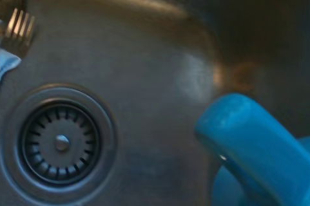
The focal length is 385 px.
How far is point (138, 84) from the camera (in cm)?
43.3
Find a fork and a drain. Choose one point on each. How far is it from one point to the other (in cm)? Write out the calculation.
Fork: at (11, 41), depth ≈ 43.1 cm
Drain: at (60, 140), depth ≈ 41.0 cm
Offset in the image plane ≈ 12.1 cm
Depth offset = 43.1 - 41.0 = 2.1 cm
Distance = sqrt(offset in the image plane^2 + depth offset^2) = sqrt(12.1^2 + 2.1^2) = 12.3 cm
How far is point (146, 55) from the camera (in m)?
0.442
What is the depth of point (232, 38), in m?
0.429
